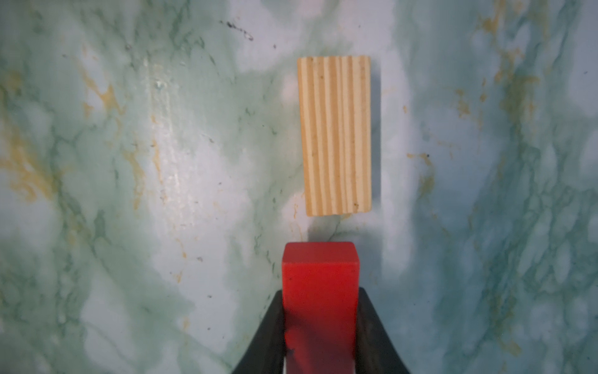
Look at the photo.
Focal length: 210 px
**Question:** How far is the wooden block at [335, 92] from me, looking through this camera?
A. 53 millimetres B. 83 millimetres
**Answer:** B. 83 millimetres

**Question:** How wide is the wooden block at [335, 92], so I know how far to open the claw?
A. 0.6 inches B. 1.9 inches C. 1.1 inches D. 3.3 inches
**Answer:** C. 1.1 inches

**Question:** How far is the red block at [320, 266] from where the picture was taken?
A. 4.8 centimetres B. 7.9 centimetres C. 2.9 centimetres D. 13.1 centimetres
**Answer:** B. 7.9 centimetres

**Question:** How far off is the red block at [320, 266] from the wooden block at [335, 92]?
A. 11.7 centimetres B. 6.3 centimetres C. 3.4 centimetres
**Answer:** B. 6.3 centimetres

